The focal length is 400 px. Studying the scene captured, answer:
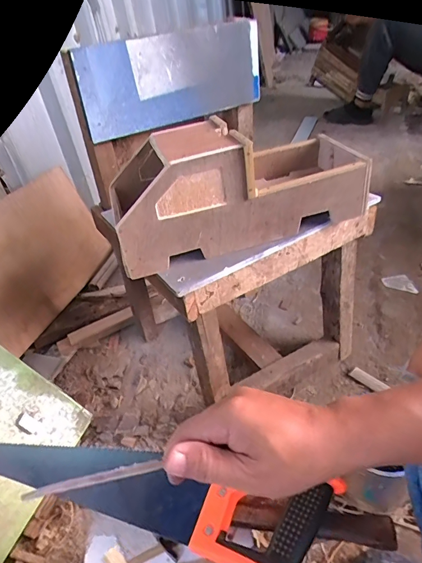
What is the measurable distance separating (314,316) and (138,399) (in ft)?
1.600

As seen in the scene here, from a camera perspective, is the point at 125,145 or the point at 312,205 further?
the point at 125,145

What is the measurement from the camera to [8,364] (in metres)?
0.726

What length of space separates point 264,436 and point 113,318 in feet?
2.779

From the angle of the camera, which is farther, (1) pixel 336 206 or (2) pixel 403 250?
(2) pixel 403 250

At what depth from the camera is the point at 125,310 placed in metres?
1.053

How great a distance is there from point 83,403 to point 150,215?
54.9cm

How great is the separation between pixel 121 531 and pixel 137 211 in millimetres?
380

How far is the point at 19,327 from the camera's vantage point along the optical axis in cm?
100.6

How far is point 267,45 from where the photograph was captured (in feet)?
7.459

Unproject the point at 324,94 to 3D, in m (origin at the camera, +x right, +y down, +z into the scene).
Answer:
(0.555, -0.911, 1.942)

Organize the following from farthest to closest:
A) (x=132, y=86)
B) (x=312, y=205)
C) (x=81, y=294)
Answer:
(x=81, y=294) → (x=132, y=86) → (x=312, y=205)

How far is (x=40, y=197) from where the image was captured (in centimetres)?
110.9

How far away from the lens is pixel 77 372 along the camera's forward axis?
98.2 cm

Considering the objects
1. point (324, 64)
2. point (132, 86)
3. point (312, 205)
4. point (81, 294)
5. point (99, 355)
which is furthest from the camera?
point (324, 64)

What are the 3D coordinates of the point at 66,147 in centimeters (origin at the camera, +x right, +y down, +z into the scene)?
(-44.7, -41.4, 123.0)

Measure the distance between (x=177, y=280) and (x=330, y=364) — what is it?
1.666ft

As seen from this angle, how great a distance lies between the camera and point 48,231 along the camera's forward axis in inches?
43.76

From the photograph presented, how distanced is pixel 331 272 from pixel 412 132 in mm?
1365

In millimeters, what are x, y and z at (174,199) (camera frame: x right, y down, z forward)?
(-51, -114, 550)

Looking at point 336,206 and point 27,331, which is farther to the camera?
point 27,331

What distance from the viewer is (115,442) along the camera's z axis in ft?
2.710

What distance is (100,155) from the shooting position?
74.5 centimetres
